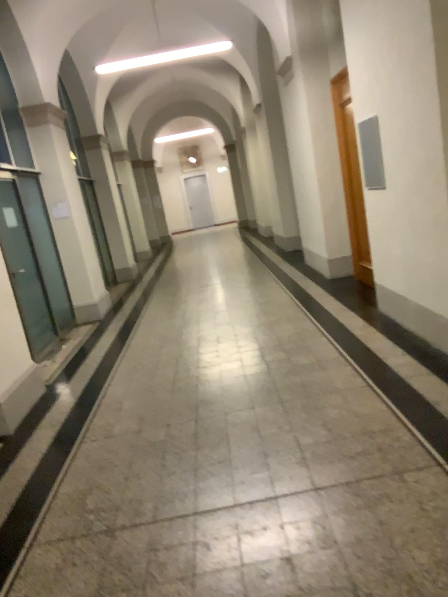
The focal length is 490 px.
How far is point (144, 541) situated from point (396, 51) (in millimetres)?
3463

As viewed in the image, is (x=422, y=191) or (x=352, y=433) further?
(x=422, y=191)

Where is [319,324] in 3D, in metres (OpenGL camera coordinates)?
(0.96, -0.32, -4.84)

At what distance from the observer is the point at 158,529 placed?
2.30 m

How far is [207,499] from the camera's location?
245cm

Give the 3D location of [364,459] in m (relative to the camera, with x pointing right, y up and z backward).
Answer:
(0.73, -0.87, -2.53)

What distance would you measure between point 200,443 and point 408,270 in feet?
7.17

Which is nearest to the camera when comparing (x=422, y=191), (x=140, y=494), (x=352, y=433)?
(x=140, y=494)

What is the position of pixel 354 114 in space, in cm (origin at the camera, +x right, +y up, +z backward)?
(124, 167, -460)

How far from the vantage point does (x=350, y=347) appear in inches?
160

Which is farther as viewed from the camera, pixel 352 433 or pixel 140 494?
pixel 352 433

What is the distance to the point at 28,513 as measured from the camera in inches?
104

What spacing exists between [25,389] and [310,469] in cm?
267

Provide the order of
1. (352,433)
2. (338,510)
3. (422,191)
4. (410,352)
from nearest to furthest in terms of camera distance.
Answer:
(338,510), (352,433), (422,191), (410,352)

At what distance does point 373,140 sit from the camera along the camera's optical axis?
4203 mm

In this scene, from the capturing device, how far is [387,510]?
2127 mm

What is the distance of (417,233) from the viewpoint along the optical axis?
3631 mm

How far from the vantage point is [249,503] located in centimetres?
235

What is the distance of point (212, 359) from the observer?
4469 mm

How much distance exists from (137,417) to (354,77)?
3.47 m

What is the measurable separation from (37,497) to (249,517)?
4.25 ft

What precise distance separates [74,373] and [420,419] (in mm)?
3238

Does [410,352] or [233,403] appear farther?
[410,352]
